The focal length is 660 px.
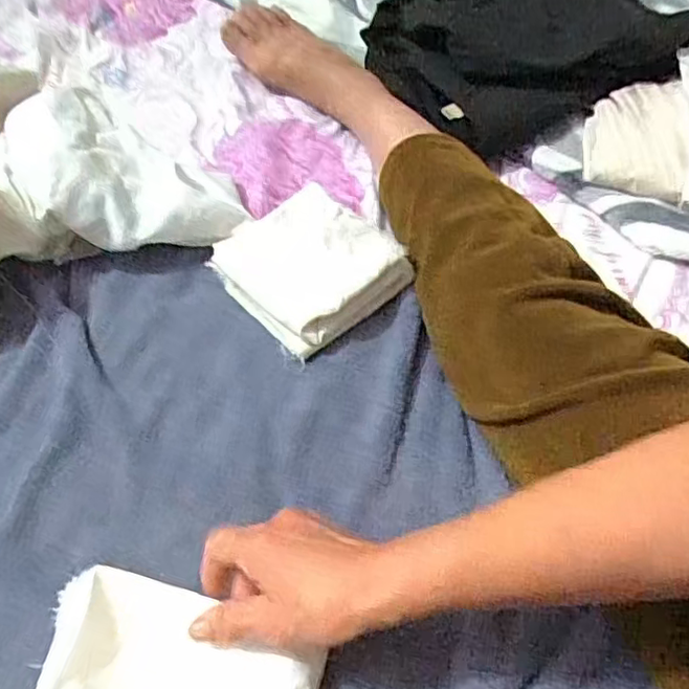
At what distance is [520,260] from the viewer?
19.07 inches

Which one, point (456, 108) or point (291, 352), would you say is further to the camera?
point (456, 108)

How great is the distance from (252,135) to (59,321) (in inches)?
11.74

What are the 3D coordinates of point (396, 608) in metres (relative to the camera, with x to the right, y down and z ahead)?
(0.027, 0.136, 0.340)

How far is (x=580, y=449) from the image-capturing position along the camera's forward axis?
448mm

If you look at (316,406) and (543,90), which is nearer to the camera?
(316,406)

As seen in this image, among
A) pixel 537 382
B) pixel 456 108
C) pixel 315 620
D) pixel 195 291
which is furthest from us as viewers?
pixel 456 108

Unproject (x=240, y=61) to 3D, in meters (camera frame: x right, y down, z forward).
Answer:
(-0.124, -0.337, 0.785)

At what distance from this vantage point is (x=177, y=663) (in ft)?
1.26

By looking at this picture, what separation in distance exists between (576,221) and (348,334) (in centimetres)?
26.0

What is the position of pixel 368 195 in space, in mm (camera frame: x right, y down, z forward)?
(24, -154, 678)

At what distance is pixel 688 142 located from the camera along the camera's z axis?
24.19 inches

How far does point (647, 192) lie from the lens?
61.9 cm

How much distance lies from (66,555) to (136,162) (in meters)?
0.34

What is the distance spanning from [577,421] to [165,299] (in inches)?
14.36

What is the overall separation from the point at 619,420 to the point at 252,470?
0.26 m

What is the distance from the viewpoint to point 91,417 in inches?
20.50

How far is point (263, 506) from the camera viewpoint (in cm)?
48.1

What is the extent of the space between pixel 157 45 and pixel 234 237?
387mm

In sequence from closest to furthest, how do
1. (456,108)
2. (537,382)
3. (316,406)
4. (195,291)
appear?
(537,382)
(316,406)
(195,291)
(456,108)

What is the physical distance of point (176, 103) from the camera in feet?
2.51

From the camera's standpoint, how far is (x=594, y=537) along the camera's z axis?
31.3cm

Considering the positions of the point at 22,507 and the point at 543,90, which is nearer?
the point at 22,507
